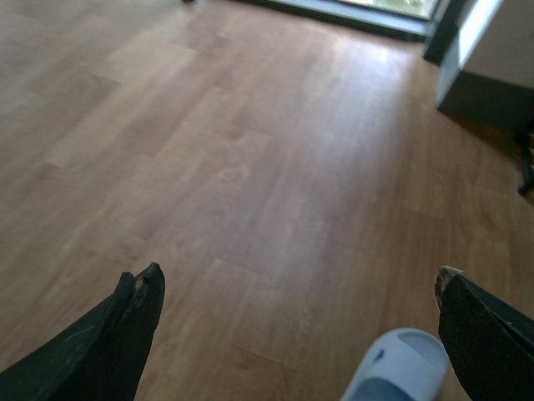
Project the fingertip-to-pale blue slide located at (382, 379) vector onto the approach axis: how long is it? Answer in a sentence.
The pale blue slide located at (382, 379) lies ahead of the gripper tips, along the gripper axis, by 180mm.

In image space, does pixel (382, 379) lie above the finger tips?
No.

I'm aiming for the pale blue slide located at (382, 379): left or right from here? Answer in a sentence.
For alignment with the pale blue slide located at (382, 379), the direction of travel is right.

